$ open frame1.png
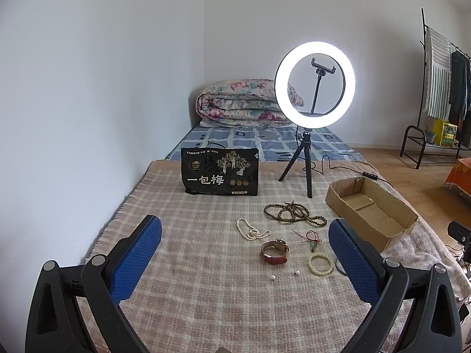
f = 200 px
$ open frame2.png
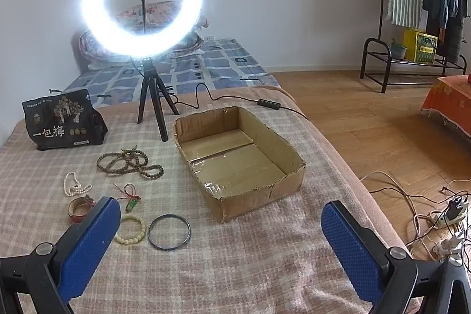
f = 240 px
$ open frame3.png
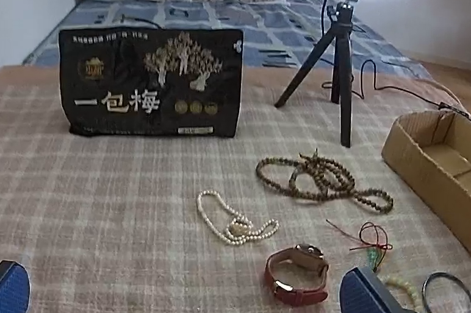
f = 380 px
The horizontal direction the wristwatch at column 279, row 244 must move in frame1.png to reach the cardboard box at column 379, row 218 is right.
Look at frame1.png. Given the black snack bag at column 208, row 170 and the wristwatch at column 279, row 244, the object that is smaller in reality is the wristwatch.
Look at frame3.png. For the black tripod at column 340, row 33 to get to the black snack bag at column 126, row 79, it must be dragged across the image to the left.
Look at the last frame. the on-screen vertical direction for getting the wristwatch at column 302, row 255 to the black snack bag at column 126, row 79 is up
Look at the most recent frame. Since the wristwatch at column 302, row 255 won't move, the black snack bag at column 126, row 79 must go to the right in the image to meet it.
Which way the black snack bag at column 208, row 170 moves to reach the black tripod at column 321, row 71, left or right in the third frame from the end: right.
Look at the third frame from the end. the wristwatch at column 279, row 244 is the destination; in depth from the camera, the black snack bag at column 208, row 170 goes closer
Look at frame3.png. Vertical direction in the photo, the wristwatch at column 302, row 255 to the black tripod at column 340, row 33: up.
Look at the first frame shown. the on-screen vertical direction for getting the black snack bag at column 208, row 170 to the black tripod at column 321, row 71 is up
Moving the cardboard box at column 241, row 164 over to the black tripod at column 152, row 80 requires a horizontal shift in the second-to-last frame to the left.
